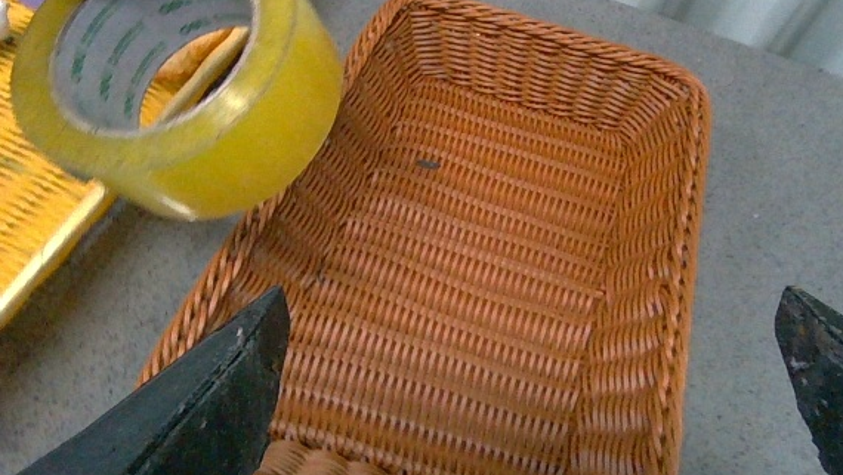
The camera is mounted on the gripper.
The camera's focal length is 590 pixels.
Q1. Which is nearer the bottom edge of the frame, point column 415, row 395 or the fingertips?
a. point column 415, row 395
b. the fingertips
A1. a. point column 415, row 395

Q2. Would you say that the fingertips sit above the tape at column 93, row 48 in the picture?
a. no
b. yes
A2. a. no

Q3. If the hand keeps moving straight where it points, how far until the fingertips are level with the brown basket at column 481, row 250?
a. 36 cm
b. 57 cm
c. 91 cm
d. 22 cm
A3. d. 22 cm

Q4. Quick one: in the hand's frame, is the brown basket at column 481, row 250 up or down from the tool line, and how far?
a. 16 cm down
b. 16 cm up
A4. a. 16 cm down

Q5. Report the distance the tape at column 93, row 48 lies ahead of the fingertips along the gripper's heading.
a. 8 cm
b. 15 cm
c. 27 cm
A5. b. 15 cm

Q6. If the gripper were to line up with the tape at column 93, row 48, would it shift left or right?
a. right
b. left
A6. b. left

